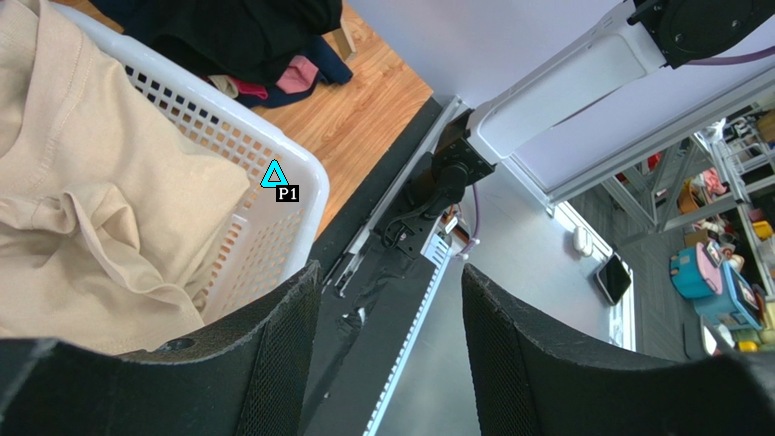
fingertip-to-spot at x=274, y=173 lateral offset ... left: 11.5cm
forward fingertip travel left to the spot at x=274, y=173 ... 19.3cm
